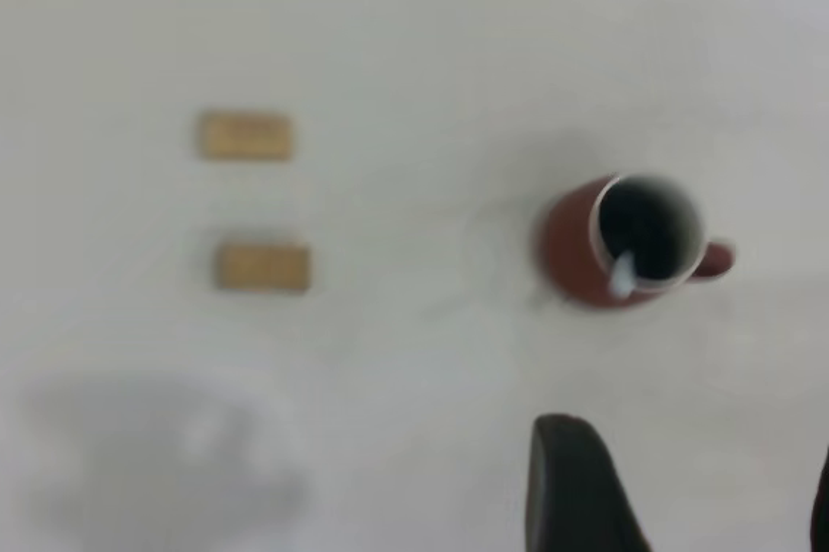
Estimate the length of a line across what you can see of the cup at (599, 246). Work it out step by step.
True size: about 11.3 cm
Edge pixels: (542, 266), (700, 214)
Apparent size = sqrt((700 - 542)^2 + (266 - 214)^2) = 166 px
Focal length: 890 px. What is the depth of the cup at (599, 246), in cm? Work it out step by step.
Distance from the camera = focal length * true size / apparent size = 890 * 11.3 / 166 = 60.6 cm
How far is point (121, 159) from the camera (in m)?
0.609
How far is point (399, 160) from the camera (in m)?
0.645
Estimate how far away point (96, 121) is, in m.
0.609
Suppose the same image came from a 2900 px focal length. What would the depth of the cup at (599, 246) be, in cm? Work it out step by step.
Distance from the camera = focal length * true size / apparent size = 2900 * 11.3 / 166 = 197.4 cm
